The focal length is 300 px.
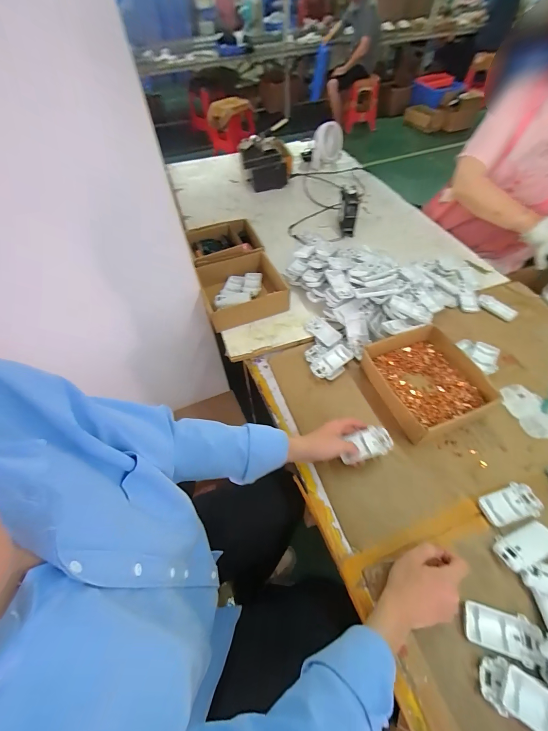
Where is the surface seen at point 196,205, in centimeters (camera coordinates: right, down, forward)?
(-26.9, -55.0, 105.0)

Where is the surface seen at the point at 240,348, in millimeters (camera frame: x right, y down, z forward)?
(-79, -41, 720)

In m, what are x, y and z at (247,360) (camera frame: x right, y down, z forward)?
(-0.062, -0.012, 0.716)

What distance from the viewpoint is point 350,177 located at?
1.202 meters

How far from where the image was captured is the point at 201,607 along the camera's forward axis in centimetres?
42.2

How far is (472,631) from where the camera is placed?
1.344 feet

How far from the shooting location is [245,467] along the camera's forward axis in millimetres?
497

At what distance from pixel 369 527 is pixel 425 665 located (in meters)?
0.168

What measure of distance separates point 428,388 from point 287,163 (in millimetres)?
970

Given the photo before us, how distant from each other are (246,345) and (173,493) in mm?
398

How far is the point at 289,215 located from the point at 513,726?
3.870 ft

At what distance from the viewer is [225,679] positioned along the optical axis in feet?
1.349

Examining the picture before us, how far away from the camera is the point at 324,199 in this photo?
1144 millimetres

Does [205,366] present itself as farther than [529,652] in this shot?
Yes

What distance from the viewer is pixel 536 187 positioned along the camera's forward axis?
2.827ft

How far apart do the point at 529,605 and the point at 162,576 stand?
50.3 cm

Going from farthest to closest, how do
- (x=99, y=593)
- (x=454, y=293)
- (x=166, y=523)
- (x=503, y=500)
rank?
(x=454, y=293) → (x=503, y=500) → (x=166, y=523) → (x=99, y=593)

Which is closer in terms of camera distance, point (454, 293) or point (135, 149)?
point (135, 149)

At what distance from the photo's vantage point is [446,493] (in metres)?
0.524

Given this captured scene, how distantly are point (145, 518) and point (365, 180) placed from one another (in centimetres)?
134.6

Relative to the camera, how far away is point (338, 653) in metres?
0.355

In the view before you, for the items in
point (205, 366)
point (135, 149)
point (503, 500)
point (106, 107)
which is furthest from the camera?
point (205, 366)

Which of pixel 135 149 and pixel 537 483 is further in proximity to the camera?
pixel 537 483
